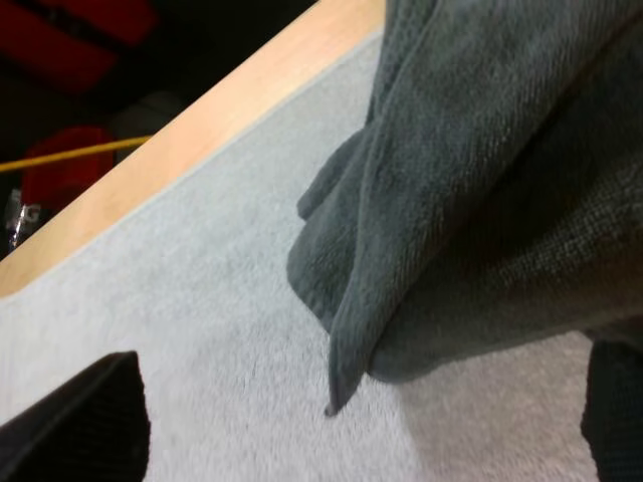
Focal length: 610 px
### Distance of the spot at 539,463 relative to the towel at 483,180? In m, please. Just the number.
0.15

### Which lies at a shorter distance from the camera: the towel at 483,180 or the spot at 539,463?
towel at 483,180

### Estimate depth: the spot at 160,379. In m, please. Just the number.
0.53

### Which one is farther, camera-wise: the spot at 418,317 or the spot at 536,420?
spot at 536,420

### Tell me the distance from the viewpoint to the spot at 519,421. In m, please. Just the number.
0.31

